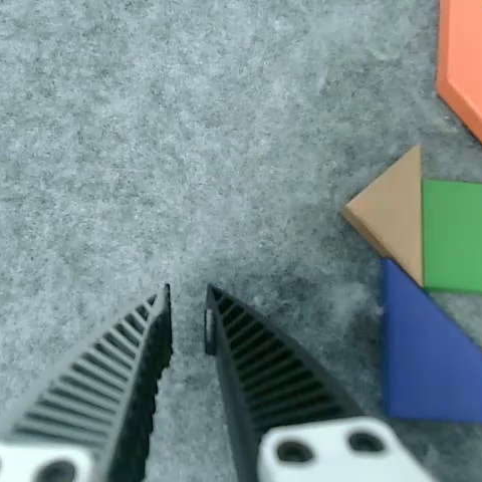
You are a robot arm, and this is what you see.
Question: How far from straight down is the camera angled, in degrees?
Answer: 13

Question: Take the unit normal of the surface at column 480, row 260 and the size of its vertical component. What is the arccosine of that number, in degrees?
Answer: 1

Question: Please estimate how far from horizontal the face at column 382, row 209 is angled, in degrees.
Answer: 2

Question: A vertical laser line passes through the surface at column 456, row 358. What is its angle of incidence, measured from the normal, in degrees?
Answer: 2

